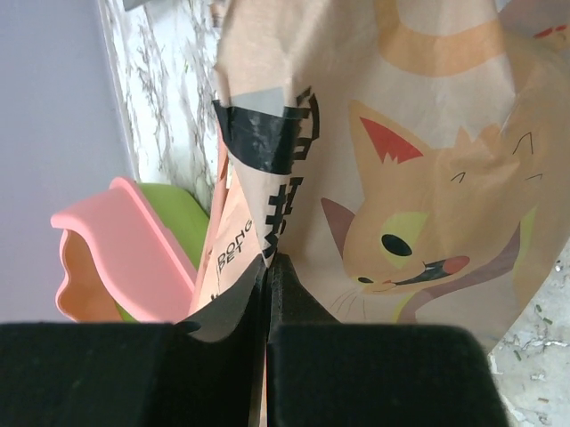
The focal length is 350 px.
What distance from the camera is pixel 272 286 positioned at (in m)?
0.105

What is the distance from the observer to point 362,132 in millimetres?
126

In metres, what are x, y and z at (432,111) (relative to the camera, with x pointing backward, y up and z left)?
(-0.130, 0.040, -0.054)

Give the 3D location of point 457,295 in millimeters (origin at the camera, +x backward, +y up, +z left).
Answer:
(-196, -44, -95)

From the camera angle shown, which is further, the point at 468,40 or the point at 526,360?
the point at 526,360

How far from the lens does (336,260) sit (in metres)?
0.149

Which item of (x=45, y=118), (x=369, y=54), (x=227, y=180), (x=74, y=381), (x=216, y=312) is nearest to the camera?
(x=74, y=381)

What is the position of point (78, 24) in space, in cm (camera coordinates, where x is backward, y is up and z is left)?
(-54.4, 30.5, 33.0)

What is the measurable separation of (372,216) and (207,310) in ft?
0.270

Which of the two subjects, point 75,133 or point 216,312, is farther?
point 75,133

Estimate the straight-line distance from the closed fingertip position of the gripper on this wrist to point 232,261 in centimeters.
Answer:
2.9

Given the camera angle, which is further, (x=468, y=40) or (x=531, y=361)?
(x=531, y=361)

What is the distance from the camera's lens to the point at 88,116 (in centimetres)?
56.2

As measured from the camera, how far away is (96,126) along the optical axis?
22.50 inches

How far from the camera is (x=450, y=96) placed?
12.8 cm

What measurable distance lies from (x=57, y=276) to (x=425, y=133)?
23.45 inches

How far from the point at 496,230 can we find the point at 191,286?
26.7cm

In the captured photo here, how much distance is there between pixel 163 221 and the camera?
1.258 feet

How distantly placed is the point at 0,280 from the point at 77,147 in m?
0.224

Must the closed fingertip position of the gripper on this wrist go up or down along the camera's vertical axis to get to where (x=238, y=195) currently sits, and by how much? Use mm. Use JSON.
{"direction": "up", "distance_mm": 31}

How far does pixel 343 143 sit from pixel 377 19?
4.0 cm

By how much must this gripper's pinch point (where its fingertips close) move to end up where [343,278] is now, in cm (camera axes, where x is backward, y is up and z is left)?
(-0.7, -0.9, -3.2)

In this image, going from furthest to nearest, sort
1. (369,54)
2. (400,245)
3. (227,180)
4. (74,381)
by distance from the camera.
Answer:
1. (227,180)
2. (400,245)
3. (369,54)
4. (74,381)

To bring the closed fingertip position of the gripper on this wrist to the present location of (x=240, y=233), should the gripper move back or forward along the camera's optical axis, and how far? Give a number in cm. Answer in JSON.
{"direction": "forward", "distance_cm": 2.4}

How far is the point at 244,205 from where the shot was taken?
0.593ft

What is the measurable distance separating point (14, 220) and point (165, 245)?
30.2 cm

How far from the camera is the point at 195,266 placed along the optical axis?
0.358 m
